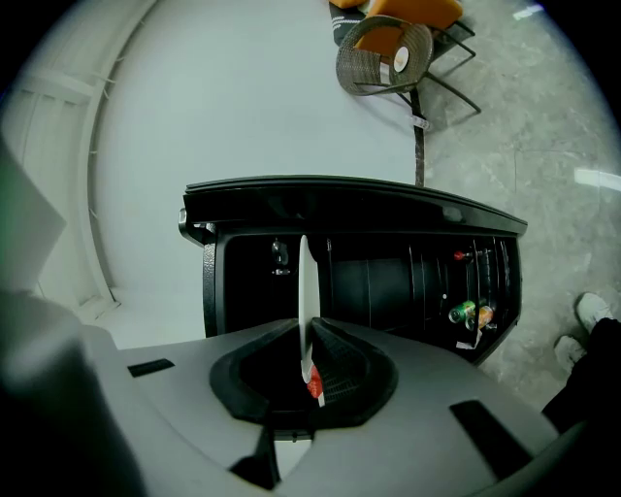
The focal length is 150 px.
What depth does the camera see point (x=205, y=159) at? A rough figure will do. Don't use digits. twenty-five inches
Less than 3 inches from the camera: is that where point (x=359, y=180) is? no
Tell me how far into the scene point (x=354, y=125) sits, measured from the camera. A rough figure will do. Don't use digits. twenty-seven inches
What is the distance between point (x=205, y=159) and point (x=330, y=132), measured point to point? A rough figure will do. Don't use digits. twenty-seven inches
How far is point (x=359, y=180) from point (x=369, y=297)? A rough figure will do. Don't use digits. eighteen inches
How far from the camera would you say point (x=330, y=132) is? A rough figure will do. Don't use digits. twenty-six inches
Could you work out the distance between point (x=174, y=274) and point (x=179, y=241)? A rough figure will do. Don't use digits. nine inches
